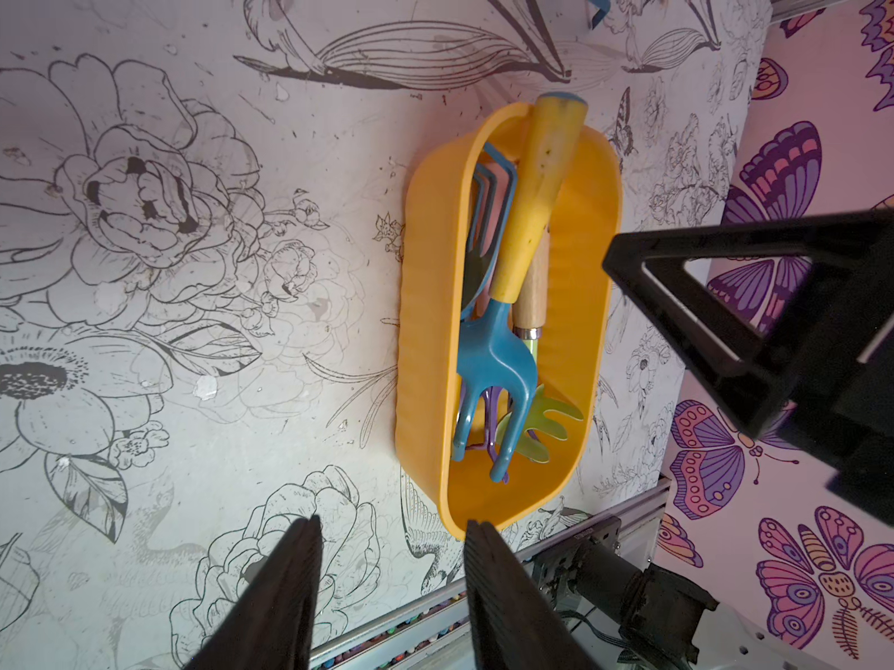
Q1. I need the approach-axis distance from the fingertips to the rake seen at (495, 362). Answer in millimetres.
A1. 136 mm

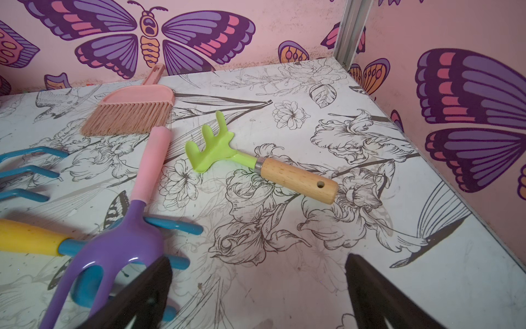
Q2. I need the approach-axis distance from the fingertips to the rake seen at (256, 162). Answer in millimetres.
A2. 128 mm

